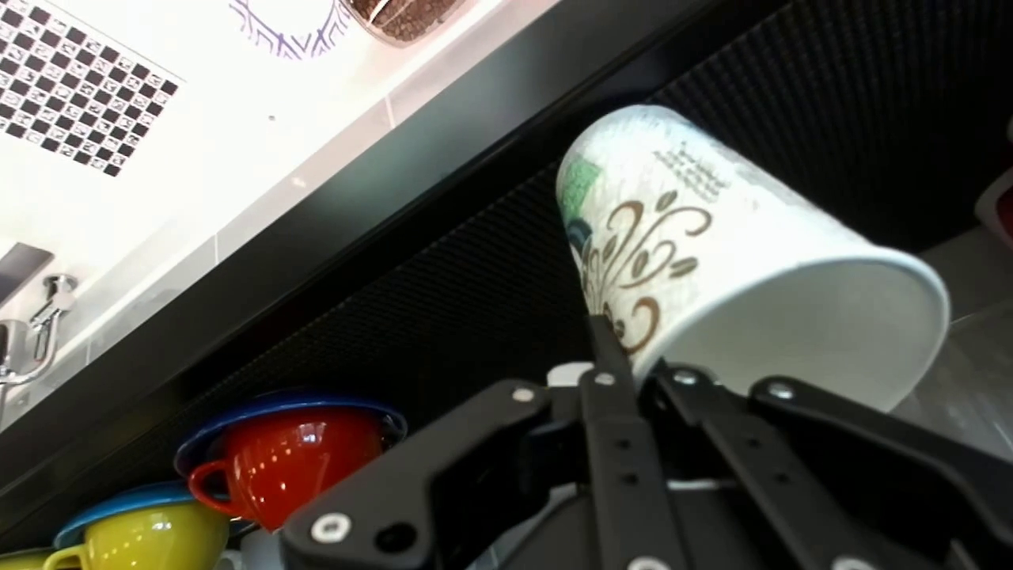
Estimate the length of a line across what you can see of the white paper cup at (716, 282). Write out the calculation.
True span ≈ 12.4 cm
Edge pixels: (557, 186), (904, 395)
Span in the image = √((904 - 557)² + (395 - 186)²) = 405 px
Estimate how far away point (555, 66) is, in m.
0.22
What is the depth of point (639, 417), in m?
0.11
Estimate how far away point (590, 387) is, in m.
0.12
